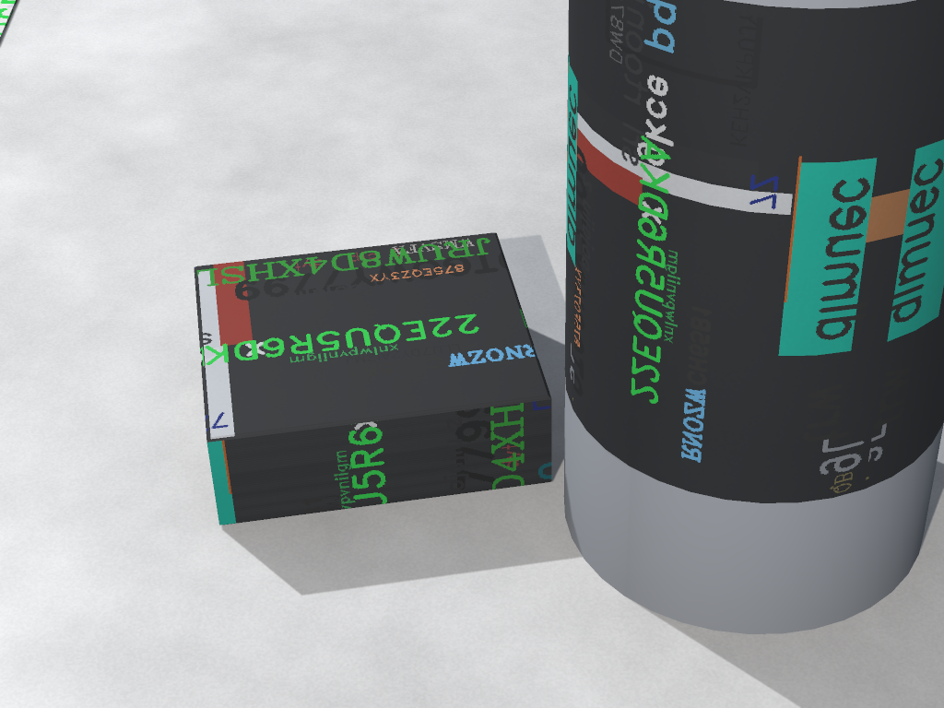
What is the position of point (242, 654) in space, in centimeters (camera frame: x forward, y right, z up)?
(39.4, -5.2, -6.8)

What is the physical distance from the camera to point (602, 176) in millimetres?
347

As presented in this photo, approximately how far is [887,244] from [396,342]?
0.14 meters

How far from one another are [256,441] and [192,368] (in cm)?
7.3

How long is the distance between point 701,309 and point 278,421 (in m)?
0.12

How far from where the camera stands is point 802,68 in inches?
12.15

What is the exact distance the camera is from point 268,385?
42.7 centimetres

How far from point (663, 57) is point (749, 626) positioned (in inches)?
5.54

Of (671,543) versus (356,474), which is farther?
(356,474)

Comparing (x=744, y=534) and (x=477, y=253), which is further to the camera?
(x=477, y=253)

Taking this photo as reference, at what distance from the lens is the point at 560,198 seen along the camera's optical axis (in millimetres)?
545

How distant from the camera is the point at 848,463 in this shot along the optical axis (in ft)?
1.20

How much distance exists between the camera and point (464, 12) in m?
0.65

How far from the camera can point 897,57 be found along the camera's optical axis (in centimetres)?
30.9

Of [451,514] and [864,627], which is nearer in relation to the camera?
[864,627]

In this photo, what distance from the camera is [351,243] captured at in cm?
52.7

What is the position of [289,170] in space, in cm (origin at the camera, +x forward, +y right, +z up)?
(56.3, -5.9, 6.0)
